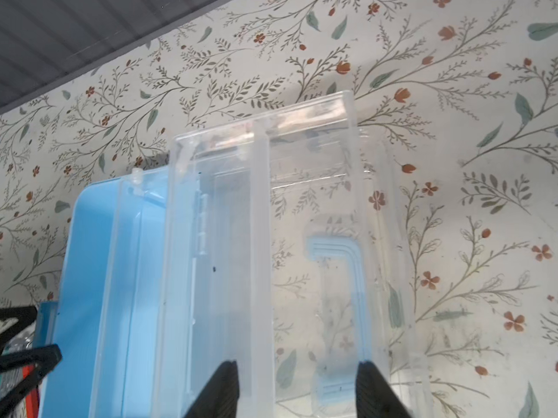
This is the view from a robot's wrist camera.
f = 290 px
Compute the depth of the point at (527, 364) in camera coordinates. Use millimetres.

Approximately 197 millimetres.

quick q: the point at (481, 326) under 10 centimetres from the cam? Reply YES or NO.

NO

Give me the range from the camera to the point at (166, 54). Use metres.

0.442 metres, roughly.

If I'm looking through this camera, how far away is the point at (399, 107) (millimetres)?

I'd estimate 284 millimetres.

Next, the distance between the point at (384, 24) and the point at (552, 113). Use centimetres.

Roughly 18.2 centimetres.

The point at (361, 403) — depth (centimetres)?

It's roughly 7.9 centimetres from the lens.

